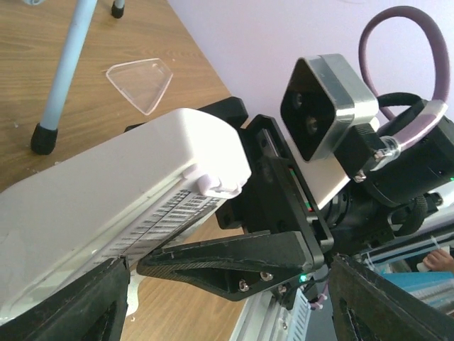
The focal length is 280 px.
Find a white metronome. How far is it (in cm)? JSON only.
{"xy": [115, 199], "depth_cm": 10.8}
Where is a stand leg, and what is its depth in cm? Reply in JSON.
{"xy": [45, 135], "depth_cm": 24.6}
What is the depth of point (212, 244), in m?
0.131
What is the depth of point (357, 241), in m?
0.265
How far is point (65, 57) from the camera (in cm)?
22.9
